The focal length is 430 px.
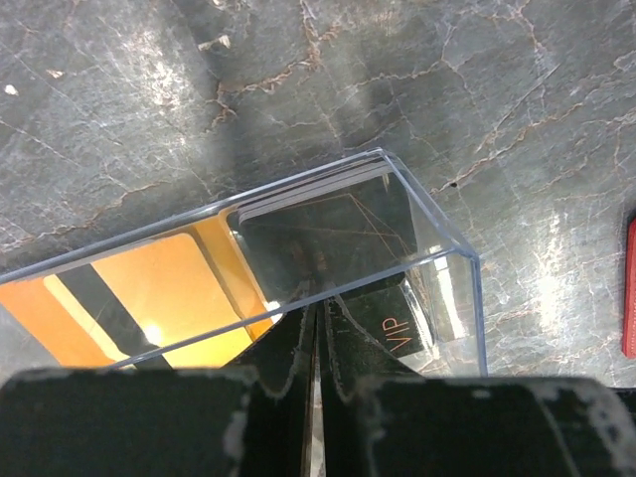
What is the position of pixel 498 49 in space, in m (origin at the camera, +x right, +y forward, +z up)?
(0.056, 0.132, 0.059)

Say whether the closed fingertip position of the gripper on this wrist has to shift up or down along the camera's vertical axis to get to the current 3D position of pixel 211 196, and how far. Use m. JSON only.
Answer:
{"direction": "up", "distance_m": 0.033}

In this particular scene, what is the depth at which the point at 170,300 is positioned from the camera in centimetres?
16.2

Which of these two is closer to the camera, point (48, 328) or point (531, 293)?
point (48, 328)

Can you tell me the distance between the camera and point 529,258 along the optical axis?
184 mm

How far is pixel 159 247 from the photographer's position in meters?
0.15

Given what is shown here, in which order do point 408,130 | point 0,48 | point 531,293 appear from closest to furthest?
point 0,48
point 408,130
point 531,293

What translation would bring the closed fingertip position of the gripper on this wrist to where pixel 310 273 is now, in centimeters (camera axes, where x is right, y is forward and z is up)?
(-0.2, 0.6, 0.6)

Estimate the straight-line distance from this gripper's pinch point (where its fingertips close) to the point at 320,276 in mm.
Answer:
8

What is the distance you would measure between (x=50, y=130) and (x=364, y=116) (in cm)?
9.5

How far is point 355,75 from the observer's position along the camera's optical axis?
131mm

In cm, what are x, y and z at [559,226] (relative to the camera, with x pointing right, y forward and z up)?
(10.0, 17.6, 0.5)

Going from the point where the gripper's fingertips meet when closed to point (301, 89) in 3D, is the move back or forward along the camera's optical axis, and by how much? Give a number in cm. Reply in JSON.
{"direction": "back", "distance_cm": 1.8}

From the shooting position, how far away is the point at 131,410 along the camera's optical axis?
0.104 ft

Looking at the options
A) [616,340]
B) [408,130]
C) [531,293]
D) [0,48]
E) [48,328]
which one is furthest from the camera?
[616,340]

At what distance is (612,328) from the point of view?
22.1 cm

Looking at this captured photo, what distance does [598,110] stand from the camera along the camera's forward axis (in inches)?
5.88

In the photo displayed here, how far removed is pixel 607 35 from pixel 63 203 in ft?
0.60

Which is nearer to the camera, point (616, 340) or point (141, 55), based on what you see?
point (141, 55)

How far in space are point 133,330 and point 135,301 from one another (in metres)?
0.01

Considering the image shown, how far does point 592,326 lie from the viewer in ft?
0.71

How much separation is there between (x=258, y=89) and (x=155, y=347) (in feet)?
0.35

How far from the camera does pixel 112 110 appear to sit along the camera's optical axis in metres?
0.13

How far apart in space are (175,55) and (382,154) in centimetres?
7.1

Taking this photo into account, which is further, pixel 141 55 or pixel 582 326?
pixel 582 326

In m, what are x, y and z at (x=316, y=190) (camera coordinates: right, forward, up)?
(-0.001, 0.148, 0.017)

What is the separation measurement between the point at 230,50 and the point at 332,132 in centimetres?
4.0
